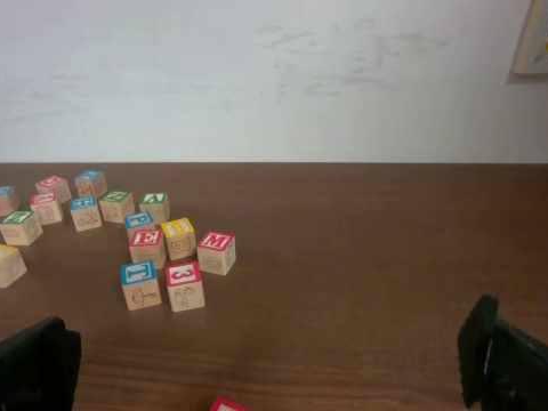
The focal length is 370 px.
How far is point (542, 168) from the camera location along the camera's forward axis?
61.6 centimetres

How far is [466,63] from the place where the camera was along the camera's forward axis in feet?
1.821

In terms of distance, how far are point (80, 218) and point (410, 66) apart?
0.505m

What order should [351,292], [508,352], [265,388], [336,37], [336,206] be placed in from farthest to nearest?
[336,37] → [336,206] → [351,292] → [265,388] → [508,352]

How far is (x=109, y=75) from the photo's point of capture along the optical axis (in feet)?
1.856

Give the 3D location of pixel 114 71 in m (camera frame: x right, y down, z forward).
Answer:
(-0.250, -0.210, 0.563)

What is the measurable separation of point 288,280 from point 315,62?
0.345 meters

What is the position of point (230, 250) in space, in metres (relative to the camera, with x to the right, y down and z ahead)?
(-0.045, 0.046, 0.378)

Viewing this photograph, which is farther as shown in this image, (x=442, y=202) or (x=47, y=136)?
(x=47, y=136)

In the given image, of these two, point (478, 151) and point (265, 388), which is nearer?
point (265, 388)

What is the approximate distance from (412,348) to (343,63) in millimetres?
413

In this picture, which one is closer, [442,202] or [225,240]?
[225,240]

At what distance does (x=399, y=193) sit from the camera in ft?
1.771

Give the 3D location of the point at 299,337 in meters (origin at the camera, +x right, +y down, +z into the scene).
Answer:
(0.021, 0.110, 0.311)

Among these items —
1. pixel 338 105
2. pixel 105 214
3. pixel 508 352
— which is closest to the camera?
pixel 508 352

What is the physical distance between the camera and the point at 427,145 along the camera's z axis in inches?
24.38

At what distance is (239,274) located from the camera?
381 millimetres

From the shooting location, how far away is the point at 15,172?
601mm

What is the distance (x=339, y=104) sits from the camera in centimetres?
58.7

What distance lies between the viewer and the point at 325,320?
0.328 metres

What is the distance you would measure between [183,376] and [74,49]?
0.515 meters

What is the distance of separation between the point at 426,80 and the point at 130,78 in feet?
1.488

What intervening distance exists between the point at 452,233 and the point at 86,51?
57.6 cm
